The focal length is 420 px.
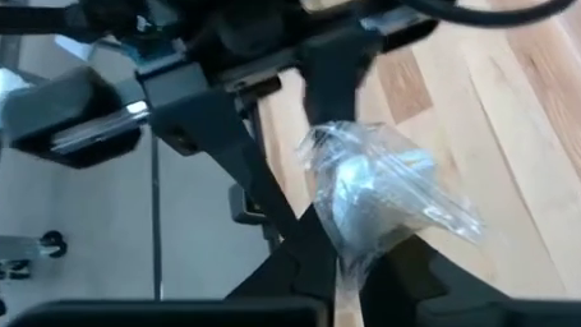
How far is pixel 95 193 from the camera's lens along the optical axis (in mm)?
2806

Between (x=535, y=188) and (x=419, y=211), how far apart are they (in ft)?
1.043

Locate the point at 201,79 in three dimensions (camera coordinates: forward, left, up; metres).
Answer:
(0.147, 0.031, 0.030)

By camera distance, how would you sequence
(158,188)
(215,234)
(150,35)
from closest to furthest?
1. (150,35)
2. (215,234)
3. (158,188)

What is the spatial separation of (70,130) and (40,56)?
3.973 meters

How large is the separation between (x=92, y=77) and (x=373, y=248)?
0.118m

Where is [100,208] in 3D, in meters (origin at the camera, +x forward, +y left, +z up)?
(2.704, 1.214, -0.287)

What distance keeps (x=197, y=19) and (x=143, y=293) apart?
7.544 feet

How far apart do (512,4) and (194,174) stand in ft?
6.263

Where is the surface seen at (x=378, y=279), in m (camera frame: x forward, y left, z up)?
(0.076, -0.016, -0.021)

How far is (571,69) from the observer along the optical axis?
0.344 m

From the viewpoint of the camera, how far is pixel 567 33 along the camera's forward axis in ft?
1.151

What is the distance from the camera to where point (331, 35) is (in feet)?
0.492

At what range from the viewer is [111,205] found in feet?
8.608

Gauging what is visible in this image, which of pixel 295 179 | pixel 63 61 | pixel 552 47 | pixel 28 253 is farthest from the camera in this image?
pixel 63 61

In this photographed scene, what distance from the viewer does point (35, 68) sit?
3474mm

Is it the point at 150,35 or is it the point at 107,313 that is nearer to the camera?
the point at 107,313

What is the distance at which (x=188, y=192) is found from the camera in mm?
2156

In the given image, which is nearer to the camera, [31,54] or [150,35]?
[150,35]

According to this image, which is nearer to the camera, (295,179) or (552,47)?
(552,47)

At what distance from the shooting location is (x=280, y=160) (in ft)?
1.797

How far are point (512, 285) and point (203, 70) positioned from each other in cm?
31.8

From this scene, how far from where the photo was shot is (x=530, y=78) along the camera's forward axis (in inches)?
14.34
